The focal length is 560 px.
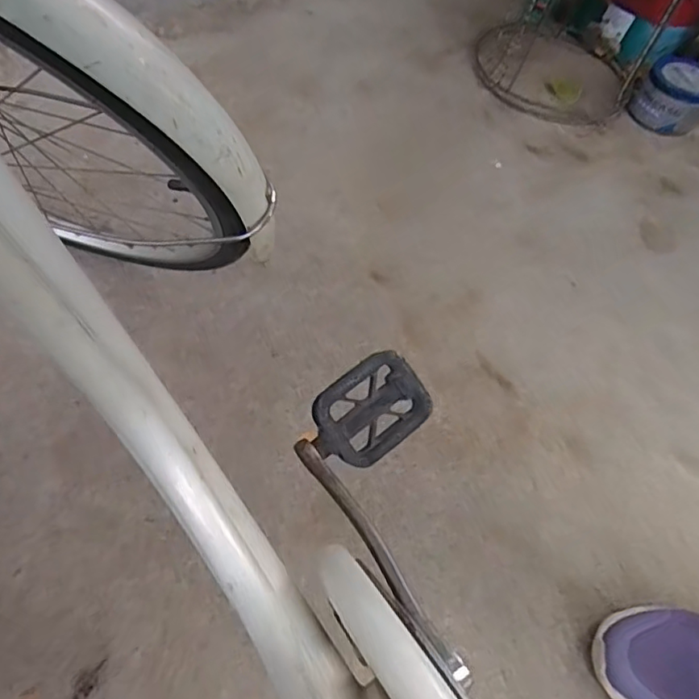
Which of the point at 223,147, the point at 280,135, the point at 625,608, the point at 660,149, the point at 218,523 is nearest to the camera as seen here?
the point at 218,523

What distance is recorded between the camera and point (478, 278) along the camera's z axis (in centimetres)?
86.2

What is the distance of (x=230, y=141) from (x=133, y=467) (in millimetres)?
417

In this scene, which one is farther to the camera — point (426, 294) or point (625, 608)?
point (426, 294)

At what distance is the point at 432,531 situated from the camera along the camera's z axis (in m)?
0.663

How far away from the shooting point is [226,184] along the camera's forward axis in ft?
1.275

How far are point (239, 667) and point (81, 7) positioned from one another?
575mm

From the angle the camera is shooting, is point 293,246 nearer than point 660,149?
Yes

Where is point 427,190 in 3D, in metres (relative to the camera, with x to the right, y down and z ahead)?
(0.130, -0.273, 0.949)

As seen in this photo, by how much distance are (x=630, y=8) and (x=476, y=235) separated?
0.676 m

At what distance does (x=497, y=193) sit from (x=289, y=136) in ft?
1.213

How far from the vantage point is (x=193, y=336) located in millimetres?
723

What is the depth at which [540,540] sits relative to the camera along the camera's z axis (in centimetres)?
68.3

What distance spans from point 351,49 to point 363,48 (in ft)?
0.077

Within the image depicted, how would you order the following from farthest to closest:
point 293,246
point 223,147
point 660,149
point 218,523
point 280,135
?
point 660,149 > point 280,135 > point 293,246 > point 223,147 > point 218,523

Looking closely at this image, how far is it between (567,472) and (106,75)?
0.665 metres

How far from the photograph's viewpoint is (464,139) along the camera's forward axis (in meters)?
1.027

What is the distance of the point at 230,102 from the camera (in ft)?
3.117

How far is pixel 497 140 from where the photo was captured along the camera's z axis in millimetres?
1028

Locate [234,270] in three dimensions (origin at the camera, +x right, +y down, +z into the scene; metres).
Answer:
(-0.165, -0.114, 0.781)

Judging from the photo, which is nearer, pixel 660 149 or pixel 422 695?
pixel 422 695

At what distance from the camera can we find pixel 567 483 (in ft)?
2.377

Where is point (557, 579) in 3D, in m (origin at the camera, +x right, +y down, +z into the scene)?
(0.224, 0.247, 0.665)
